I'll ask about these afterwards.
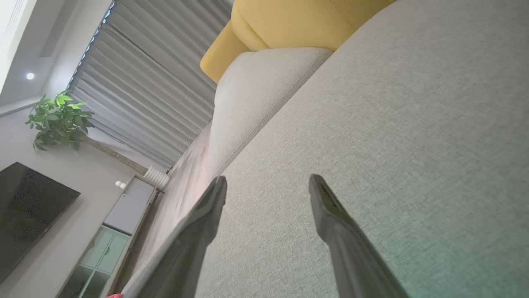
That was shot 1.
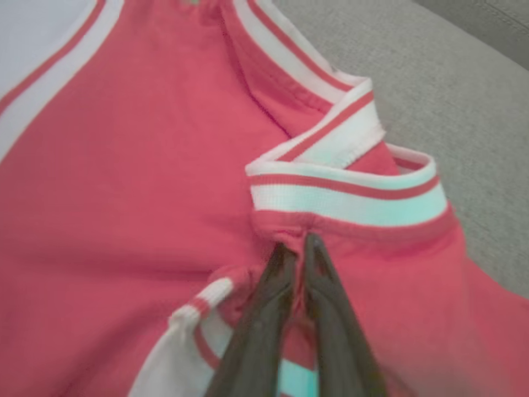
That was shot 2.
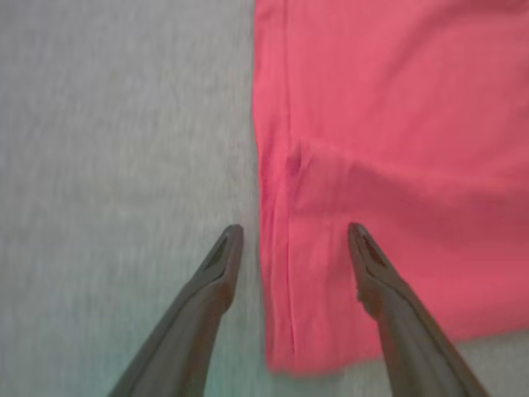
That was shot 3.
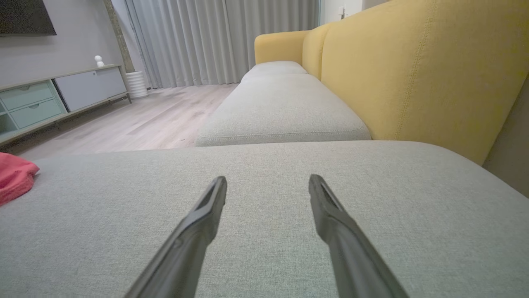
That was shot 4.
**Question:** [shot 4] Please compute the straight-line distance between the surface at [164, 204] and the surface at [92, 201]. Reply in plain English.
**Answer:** A straight line from the surface at [164, 204] to the surface at [92, 201] would be 0.12 m long.

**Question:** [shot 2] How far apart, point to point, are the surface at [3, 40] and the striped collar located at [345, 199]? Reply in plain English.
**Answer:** The surface at [3, 40] and the striped collar located at [345, 199] are 0.18 m apart.

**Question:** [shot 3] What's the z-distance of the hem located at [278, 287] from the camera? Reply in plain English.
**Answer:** From where the picture was taken, the hem located at [278, 287] is about 0.10 m away.

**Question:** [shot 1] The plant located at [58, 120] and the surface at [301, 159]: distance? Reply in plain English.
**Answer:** Straight-line distance, the plant located at [58, 120] to the surface at [301, 159]: 3.54 m.

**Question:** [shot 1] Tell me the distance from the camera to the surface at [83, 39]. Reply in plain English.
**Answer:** The z-distance from the camera to the surface at [83, 39] is 2.81 m.

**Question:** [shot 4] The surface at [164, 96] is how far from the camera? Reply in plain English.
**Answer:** The distance between the lens and the surface at [164, 96] is 2.99 m.

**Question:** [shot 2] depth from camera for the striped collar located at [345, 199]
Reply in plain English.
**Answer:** Judging by eye, the striped collar located at [345, 199] is 0.09 m from the camera.

